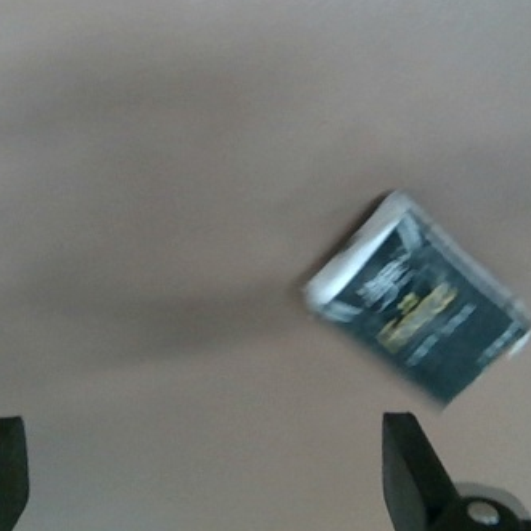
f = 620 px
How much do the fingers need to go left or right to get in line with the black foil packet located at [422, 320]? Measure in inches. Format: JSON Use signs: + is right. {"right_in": 3.3}
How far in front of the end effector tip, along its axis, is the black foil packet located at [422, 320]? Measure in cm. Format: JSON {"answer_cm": 9.0}
